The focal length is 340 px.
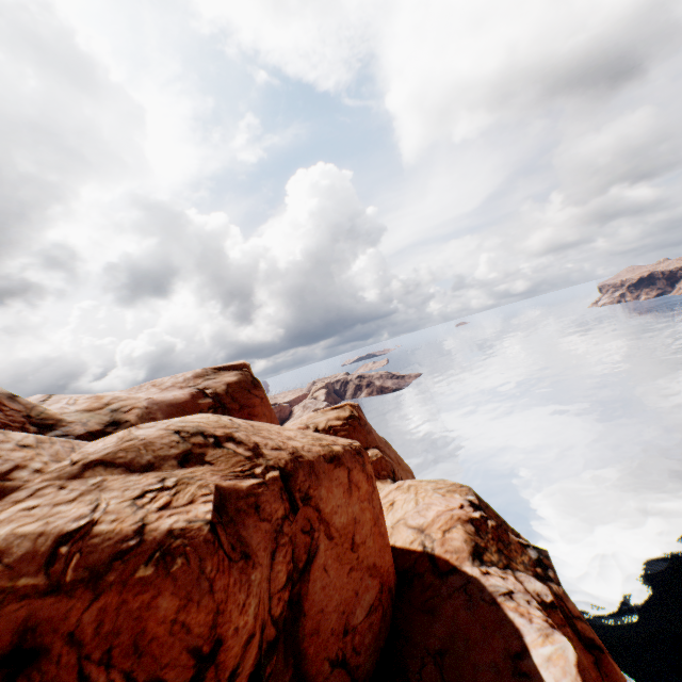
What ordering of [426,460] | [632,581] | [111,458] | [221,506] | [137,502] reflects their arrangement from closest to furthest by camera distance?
[137,502] < [221,506] < [111,458] < [632,581] < [426,460]

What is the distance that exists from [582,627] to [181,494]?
19.1 metres

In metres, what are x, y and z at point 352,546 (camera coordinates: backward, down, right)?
(-15.27, 9.19, 0.50)

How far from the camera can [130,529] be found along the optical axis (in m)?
8.75

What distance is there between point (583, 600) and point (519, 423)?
43214 millimetres

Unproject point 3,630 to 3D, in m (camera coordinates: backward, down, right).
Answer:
(-6.91, 5.87, -6.84)

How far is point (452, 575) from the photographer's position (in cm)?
1725

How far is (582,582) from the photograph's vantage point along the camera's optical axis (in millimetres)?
30938

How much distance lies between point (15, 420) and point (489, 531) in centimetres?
2290

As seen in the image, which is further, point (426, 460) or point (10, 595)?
point (426, 460)

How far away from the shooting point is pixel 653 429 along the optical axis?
5178cm

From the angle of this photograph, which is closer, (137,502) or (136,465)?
(137,502)

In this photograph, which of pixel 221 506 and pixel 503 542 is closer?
pixel 221 506

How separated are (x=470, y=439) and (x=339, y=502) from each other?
60738 mm

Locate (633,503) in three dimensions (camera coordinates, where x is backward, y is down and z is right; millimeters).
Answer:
(-38406, 18303, 32945)

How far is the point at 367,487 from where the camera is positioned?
712 inches

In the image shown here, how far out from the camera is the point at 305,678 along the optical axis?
11.9 meters

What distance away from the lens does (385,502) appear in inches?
963

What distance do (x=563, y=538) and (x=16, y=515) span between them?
45695mm

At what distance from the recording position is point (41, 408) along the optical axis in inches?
554

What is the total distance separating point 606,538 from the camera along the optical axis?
3481 centimetres

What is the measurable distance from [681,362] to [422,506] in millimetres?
86988

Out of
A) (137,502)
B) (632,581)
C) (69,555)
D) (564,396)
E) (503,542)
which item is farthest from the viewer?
(564,396)
